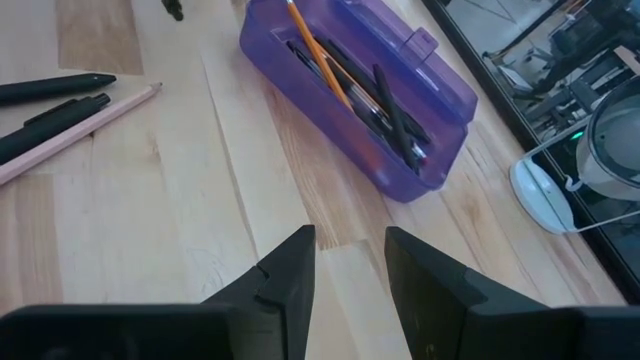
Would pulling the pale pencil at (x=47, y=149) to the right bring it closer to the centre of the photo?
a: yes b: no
a

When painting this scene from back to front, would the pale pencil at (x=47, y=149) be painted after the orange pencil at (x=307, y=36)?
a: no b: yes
b

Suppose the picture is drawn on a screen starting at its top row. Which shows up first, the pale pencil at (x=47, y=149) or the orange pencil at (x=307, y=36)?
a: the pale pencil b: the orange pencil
b

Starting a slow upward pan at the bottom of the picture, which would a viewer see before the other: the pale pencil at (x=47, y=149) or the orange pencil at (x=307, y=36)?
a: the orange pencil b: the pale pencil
b

